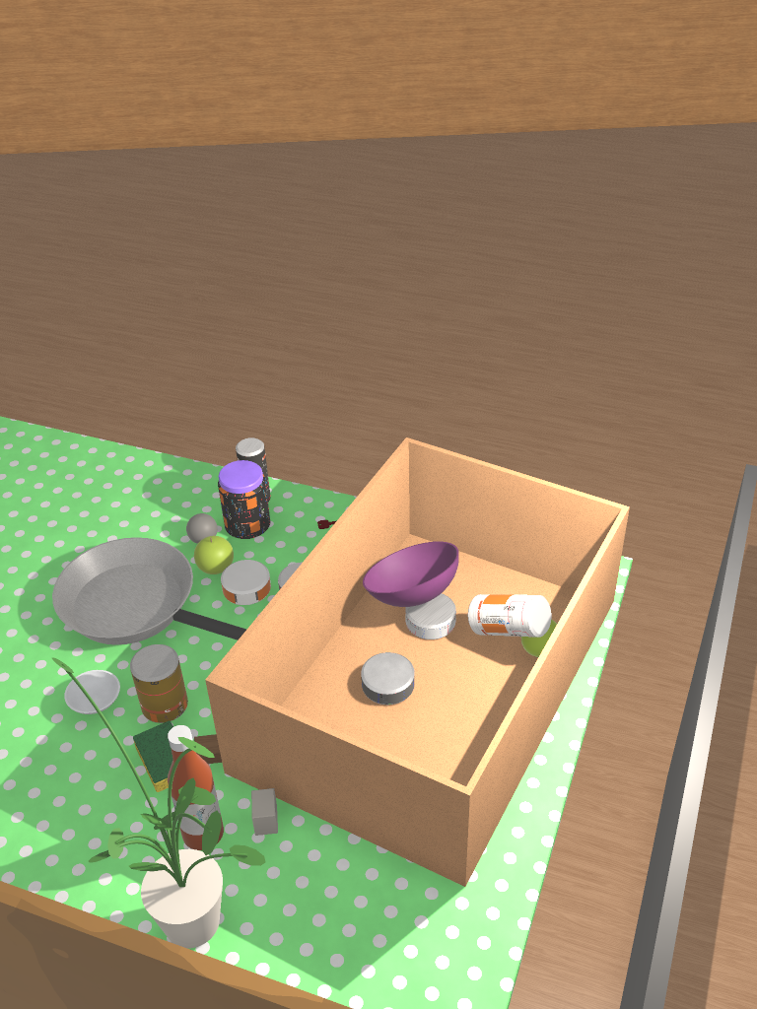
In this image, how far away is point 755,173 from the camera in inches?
175.90

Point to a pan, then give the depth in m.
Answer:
(129, 592), 1.945 m

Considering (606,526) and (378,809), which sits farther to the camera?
(606,526)

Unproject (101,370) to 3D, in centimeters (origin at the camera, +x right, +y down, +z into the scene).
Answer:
(-89.1, -42.9, 354.7)

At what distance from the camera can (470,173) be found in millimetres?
4538

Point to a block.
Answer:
(264, 811)

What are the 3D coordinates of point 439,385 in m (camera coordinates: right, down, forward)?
(0.189, -0.370, 3.436)

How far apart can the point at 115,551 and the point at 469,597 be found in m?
0.641

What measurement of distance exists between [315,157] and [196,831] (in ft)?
12.162

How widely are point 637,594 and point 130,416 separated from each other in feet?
5.264

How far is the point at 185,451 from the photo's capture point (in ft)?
10.581

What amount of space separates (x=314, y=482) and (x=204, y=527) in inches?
44.05

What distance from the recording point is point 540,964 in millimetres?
2057

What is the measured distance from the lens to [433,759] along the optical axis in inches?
65.67

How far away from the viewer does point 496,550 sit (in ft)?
6.408

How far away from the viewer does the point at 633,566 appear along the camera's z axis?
2827 mm

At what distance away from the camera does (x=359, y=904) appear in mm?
1500

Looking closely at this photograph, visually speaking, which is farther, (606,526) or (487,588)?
(487,588)

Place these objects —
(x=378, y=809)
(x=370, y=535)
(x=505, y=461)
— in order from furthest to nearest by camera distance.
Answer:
(x=505, y=461)
(x=370, y=535)
(x=378, y=809)
